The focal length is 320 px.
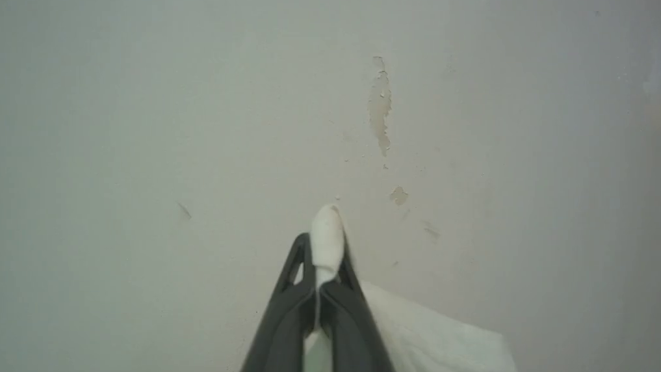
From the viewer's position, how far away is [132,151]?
0.818 feet

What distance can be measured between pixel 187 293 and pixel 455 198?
0.248 m

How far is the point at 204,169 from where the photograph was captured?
0.256 metres

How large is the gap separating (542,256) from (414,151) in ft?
0.605

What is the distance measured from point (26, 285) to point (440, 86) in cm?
35.7

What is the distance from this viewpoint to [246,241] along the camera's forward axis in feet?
0.814

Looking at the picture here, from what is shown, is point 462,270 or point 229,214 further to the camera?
point 462,270

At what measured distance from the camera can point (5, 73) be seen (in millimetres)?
232

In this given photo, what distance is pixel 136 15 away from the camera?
0.824 feet

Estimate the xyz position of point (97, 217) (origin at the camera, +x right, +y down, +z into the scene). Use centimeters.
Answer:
(-17.9, 2.4, 23.9)

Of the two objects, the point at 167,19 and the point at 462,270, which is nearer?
the point at 167,19

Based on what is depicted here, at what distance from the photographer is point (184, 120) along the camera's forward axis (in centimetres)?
25.7

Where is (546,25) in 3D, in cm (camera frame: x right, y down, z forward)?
(21.5, -16.1, 31.8)

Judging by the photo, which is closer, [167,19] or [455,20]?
[167,19]

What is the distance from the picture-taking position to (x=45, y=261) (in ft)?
0.745

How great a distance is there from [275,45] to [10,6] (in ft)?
0.675

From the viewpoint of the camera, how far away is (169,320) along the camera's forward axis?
234 millimetres

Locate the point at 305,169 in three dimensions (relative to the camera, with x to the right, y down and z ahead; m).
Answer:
(-0.020, -0.013, 0.262)

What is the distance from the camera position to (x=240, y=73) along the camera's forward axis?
264 mm

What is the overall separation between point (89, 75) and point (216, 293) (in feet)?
0.645

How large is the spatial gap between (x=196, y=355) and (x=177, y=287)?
54mm
